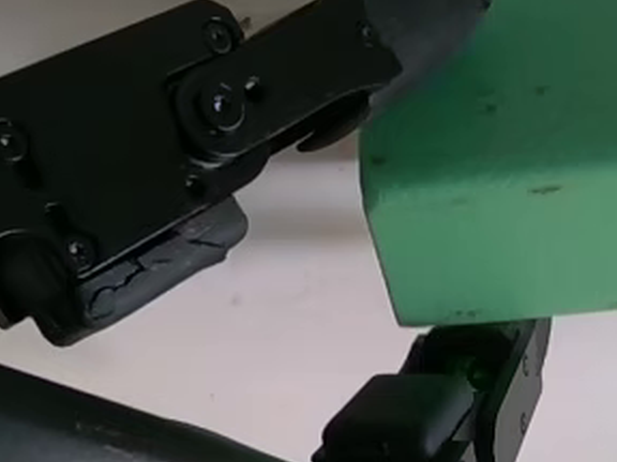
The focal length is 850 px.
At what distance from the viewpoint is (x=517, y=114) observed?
0.140 m

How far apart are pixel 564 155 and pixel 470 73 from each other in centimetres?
2.4

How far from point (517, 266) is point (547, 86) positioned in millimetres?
31

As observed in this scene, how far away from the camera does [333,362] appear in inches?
11.48

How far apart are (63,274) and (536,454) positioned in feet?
0.957

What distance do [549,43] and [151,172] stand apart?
85 millimetres

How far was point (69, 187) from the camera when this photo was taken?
0.086 meters

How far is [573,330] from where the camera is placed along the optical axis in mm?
266

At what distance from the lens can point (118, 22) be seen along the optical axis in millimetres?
180

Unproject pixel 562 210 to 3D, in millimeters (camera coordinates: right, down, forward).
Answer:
(42, -3, 138)

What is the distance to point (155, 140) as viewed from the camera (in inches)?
3.66

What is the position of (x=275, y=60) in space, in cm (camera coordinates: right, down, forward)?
(-0.4, -2.0, 10.2)

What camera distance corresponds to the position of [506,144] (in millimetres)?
137

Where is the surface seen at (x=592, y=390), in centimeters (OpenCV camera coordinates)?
(10.1, 5.7, 29.4)

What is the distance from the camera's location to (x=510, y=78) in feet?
0.476

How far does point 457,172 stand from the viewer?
0.137m
